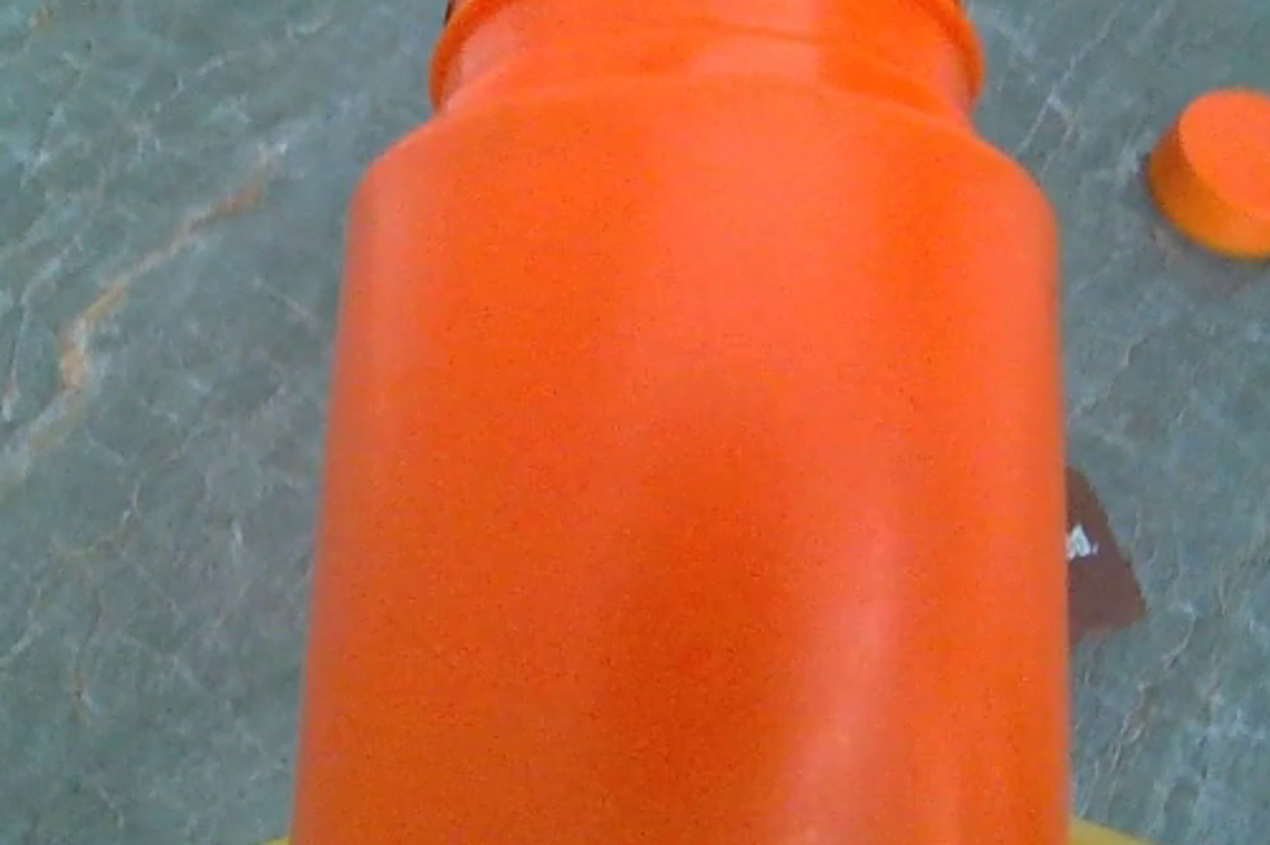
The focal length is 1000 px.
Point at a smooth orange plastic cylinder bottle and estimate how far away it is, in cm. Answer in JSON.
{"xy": [679, 790], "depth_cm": 5.3}
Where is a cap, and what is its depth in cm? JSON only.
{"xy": [1245, 170], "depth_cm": 29.2}
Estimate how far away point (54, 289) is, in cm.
24.6
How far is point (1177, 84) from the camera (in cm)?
33.2
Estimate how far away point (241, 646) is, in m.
0.214
